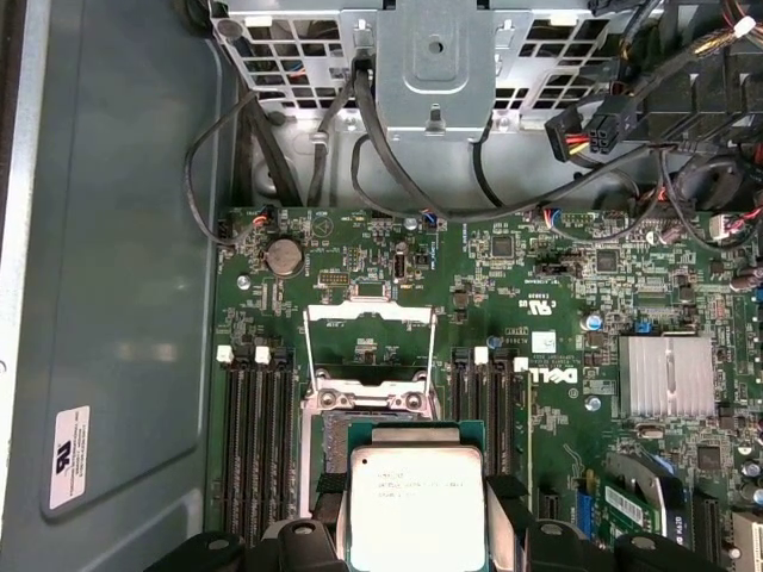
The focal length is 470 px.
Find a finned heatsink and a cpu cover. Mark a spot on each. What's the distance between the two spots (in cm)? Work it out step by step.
Finned heatsink: at (667, 375), depth: about 24.5 cm
Cpu cover: at (367, 306), depth: about 26.3 cm
Gap in the image plane: about 16.1 cm
Depth gap = 26.3 - 24.5 = 1.8 cm
Straight-line distance = sqrt(gap in the image plane^2 + depth gap^2) = sqrt(16.1^2 + 1.8^2) = 16.2 cm
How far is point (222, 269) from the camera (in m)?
0.270
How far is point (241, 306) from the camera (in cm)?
26.8
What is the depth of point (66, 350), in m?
0.151
